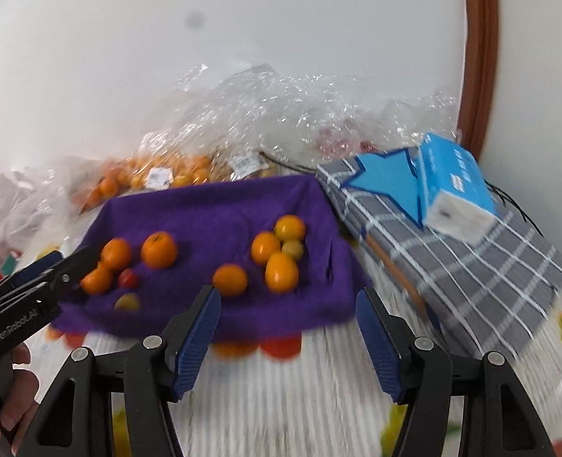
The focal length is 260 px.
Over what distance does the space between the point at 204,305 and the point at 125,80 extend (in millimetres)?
508

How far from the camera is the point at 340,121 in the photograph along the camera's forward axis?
0.427 metres

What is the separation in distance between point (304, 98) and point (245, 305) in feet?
1.098

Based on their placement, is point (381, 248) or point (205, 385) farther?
point (381, 248)

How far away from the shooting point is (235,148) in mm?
416

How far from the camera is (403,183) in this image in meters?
0.331

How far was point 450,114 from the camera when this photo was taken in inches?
18.09

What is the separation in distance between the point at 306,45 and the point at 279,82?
0.087m

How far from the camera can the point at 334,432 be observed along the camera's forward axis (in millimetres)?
157

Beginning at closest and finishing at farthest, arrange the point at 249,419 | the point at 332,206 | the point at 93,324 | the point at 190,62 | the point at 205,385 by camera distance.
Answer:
the point at 249,419, the point at 205,385, the point at 93,324, the point at 332,206, the point at 190,62

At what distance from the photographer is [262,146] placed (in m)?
0.412

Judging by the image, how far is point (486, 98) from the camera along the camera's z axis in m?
0.385

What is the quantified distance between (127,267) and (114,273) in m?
0.019

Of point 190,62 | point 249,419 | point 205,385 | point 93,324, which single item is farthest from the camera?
point 190,62

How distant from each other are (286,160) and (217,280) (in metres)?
0.230

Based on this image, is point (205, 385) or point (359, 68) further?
point (359, 68)

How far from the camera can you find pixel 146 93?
0.412 metres

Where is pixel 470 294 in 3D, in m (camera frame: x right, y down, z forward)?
(0.188, 0.067, 0.206)

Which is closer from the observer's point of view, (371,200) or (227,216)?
(371,200)

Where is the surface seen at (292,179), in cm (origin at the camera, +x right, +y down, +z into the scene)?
(1.6, -6.6, 35.4)

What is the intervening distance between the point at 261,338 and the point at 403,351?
6.64 inches

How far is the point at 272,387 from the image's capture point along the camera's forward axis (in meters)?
0.192

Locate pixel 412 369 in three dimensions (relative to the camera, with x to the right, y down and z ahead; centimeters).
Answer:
(4.2, 4.5, 6.8)
